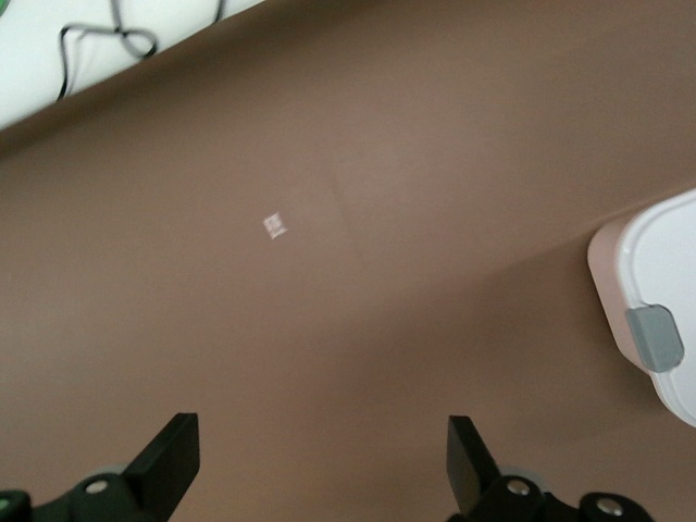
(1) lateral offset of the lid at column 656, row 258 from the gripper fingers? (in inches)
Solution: right by 11.6
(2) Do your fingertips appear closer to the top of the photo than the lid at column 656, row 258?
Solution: no
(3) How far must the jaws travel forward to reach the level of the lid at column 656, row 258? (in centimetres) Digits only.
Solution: 23.1
